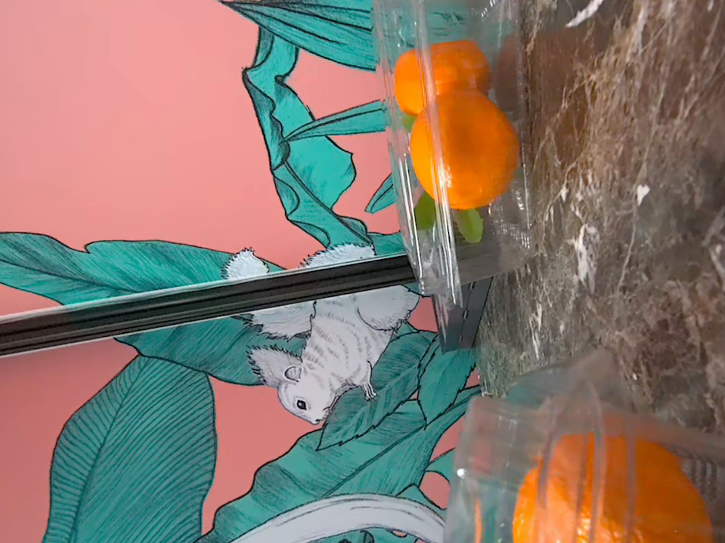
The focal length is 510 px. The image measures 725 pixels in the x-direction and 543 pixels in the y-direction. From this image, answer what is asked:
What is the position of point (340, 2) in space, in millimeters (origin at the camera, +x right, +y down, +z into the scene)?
(-12, -197, 427)

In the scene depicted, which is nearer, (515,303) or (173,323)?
(515,303)

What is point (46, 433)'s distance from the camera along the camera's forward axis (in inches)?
28.04

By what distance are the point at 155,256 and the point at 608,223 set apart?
0.597 meters

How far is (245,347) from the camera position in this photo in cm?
73.0

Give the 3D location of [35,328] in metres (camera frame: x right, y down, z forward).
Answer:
(-0.412, 0.074, 0.762)

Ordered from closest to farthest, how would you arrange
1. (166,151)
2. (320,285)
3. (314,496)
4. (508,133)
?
(508,133) < (166,151) < (314,496) < (320,285)

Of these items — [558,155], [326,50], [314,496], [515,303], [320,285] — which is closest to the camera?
[558,155]

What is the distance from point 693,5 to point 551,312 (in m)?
0.183

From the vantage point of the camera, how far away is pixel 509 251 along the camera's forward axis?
301mm

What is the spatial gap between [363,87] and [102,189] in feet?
0.946

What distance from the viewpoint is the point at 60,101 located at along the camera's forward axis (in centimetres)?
49.8

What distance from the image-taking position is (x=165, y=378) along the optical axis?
2.375 feet

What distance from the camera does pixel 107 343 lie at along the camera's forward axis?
0.760m

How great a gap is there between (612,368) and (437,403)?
1.508 feet

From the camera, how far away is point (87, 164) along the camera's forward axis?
55.7cm

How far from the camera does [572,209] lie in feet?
0.763

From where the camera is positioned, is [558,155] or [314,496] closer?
[558,155]

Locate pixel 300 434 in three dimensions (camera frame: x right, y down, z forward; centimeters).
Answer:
(-7.1, 19.4, 66.0)

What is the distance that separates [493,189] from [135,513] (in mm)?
581

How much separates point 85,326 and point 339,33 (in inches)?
20.70

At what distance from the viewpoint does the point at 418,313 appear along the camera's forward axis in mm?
716
